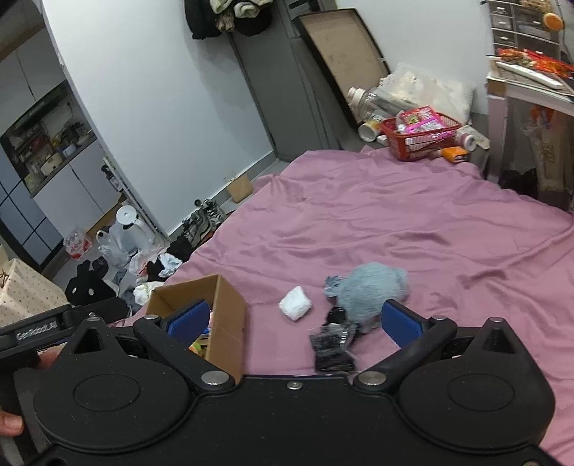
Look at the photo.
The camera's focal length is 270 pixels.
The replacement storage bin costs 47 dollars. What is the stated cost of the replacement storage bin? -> 47 dollars
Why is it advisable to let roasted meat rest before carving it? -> Resting allows the juices to redistribute, so that less liquid is lost when the meat is carved.
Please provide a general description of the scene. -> The view shows an indoor room with a large surface covered in wrinkled pink fabric, on which lie a soft blue-grey object, a dark patterned item, a small white object, an open cardboard box and a red basket of assorted goods. Shoes and bags are on the floor to the left, and the black gripper with blue inner pads is visible along the bottom edge.
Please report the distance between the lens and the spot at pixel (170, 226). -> 1.420 m.
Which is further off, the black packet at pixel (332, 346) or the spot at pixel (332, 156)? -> The spot at pixel (332, 156).
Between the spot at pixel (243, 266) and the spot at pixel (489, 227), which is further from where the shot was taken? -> The spot at pixel (243, 266).
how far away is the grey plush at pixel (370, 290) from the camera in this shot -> 0.311 m.
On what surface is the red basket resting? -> The red basket is resting on a surface covered with pink cloth.
